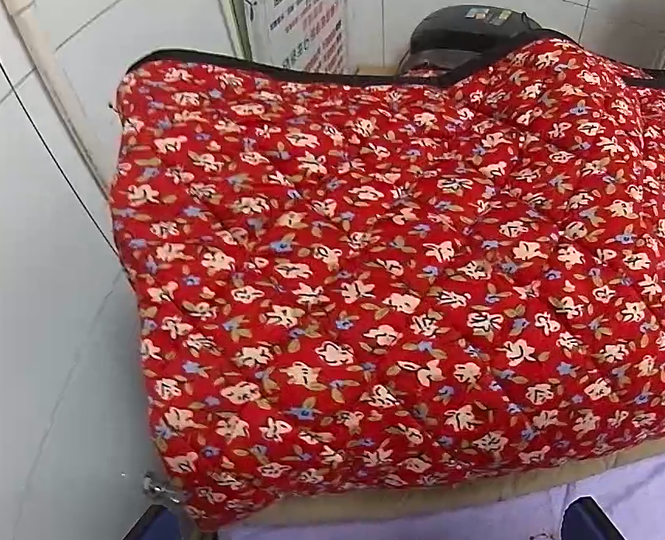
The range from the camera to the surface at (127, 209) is 21 centimeters.
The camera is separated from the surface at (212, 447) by 19 centimeters.
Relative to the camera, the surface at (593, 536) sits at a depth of 8 centimeters.
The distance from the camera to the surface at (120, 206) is 21 centimeters.
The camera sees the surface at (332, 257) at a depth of 21 centimeters.
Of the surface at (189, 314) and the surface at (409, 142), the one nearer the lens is the surface at (189, 314).
